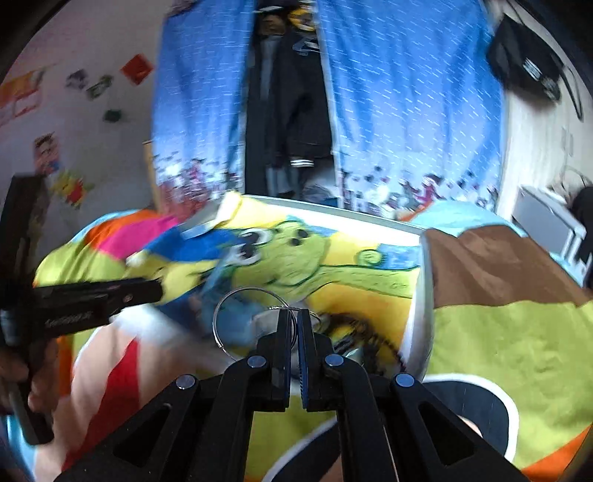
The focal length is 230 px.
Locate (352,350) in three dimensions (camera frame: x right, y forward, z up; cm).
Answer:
(4.9, 17.3, -7.7)

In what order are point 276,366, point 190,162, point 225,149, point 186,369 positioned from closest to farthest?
point 276,366
point 186,369
point 225,149
point 190,162

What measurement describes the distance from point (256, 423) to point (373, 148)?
32.53 inches

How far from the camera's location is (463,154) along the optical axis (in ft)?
1.75

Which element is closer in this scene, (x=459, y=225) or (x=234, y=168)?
(x=459, y=225)

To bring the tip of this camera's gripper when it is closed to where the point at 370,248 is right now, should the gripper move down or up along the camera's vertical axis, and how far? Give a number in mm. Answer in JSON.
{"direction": "up", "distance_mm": 50}

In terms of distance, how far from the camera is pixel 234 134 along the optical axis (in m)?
0.84

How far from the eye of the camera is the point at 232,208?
1.253 feet

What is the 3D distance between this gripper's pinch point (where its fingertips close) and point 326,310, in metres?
0.11

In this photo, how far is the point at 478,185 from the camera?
0.56 m

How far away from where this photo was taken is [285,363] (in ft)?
0.26

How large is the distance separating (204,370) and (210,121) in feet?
3.31

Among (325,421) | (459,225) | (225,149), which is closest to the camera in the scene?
(325,421)

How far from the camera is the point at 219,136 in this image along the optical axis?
33.81 inches

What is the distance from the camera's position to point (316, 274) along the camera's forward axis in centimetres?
27.8

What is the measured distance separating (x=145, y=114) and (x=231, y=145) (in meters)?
1.79

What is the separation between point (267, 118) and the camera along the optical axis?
0.78 metres

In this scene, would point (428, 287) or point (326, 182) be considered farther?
point (326, 182)

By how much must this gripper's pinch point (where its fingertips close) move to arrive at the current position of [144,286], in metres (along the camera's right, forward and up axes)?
(-0.120, 0.024, 0.014)

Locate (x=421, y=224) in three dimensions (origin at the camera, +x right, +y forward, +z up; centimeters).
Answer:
(26.1, 40.5, 6.7)

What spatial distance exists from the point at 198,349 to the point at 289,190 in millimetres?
940

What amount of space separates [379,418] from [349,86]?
86.0 centimetres

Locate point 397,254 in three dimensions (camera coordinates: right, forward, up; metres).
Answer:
(0.144, 0.289, 0.004)

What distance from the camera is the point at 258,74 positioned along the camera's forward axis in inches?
27.07

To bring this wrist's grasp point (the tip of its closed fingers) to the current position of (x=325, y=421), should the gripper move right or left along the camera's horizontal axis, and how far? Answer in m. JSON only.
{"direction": "right", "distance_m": 0.026}

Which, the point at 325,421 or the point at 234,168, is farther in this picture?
the point at 234,168

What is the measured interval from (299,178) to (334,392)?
41.70 inches
